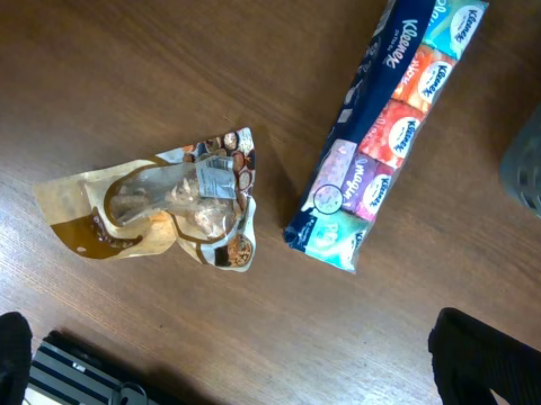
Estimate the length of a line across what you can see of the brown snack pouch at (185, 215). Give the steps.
True size ≈ 17.7 cm
Endpoints: (68, 247), (252, 197)
Size in the image = √((252 - 68)² + (247 - 197)²) = 191 px
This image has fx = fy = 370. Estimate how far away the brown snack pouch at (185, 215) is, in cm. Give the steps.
Distance = focal length × true size / size in the image = 370 × 17.7 / 191 = 34.3 cm
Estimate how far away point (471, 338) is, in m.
0.080
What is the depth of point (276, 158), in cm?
38.5
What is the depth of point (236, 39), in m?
0.369
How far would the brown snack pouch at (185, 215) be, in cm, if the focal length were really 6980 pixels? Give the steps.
Distance = focal length × true size / size in the image = 6980 × 17.7 / 191 = 646.8 cm
